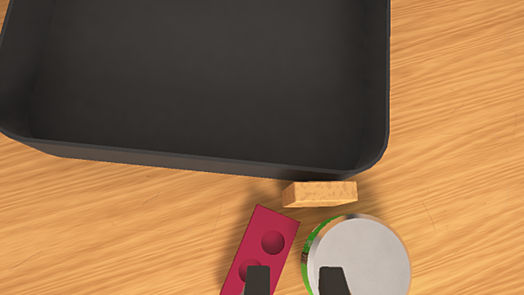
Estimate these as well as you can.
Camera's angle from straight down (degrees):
14°
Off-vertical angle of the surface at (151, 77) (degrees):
90°
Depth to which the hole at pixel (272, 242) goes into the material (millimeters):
6 mm
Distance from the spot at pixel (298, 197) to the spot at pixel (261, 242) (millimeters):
72 mm
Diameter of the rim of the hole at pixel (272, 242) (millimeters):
20 mm
